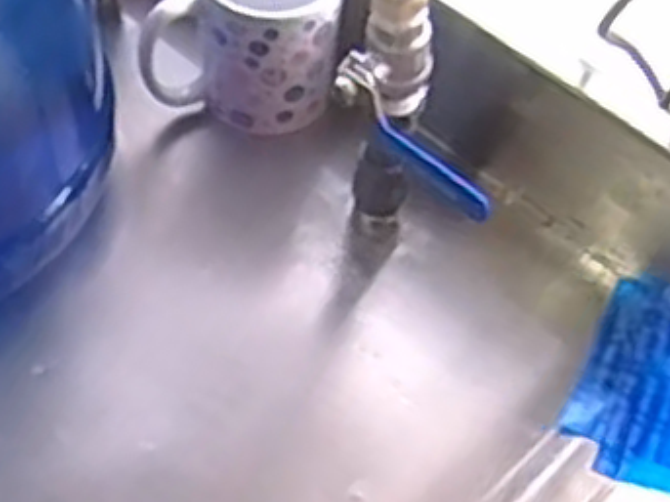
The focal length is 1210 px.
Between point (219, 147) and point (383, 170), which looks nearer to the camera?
point (383, 170)

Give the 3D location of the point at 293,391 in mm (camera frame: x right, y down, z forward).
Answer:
(-22, 75, 647)

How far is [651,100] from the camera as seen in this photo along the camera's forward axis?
2.223 ft

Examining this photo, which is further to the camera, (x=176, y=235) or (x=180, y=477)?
(x=176, y=235)

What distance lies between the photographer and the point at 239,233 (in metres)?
0.82

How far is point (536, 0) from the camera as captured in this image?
657 millimetres

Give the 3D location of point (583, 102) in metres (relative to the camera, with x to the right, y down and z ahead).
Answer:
(0.137, -0.082, 0.691)

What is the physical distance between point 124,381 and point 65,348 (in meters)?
0.04

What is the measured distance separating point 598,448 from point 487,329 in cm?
27.1

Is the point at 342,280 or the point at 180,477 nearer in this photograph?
the point at 180,477

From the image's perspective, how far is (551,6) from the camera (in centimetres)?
65.9

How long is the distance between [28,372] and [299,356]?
14.9 cm

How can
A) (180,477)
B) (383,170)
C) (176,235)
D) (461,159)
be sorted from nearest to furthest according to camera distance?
(180,477) → (383,170) → (461,159) → (176,235)

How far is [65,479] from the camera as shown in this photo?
0.60 meters

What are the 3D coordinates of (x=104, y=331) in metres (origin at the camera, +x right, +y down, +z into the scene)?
(-0.129, 0.045, 0.665)

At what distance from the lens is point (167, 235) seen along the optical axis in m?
0.81

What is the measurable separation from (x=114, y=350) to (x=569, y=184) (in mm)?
277

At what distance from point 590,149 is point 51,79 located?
0.992ft

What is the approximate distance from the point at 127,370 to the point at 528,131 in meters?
0.27

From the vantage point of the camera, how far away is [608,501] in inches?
26.59

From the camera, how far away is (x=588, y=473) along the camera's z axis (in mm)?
624

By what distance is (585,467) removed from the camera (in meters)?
0.63

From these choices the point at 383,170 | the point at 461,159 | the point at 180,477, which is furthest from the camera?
the point at 461,159
